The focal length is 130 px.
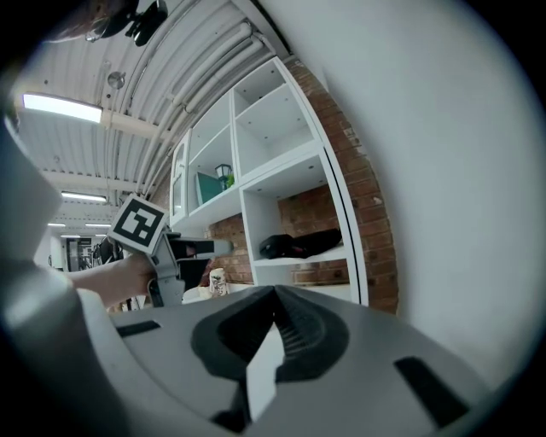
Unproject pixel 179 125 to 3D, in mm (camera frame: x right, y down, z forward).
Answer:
(-1101, -1082, 1112)

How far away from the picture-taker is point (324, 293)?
1.475 feet

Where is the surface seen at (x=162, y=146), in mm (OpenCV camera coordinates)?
(-1521, -984, 1297)

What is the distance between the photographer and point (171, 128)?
1274 mm

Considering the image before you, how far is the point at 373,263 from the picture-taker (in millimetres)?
446

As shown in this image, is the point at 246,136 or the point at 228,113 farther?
the point at 228,113

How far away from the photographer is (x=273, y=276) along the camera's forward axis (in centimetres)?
42.4

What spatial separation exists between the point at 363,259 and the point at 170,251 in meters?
0.327

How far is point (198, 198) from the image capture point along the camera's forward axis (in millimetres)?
627

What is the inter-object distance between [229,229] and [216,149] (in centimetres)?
52.0

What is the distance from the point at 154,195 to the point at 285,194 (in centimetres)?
334.4

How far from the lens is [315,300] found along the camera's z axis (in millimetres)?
74

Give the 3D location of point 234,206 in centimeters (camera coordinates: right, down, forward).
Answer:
(-19.3, -5.5, 61.1)

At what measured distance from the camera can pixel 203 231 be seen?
0.948 metres

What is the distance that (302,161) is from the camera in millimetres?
305

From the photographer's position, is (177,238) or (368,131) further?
(368,131)

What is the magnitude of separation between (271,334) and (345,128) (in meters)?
0.919

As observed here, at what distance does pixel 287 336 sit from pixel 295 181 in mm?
401

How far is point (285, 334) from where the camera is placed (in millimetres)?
82

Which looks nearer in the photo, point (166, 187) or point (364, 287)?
point (364, 287)

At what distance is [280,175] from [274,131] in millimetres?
370

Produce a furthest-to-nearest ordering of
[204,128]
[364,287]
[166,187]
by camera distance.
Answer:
[166,187] → [204,128] → [364,287]

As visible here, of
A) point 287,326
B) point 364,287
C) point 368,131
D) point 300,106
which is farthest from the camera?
point 368,131
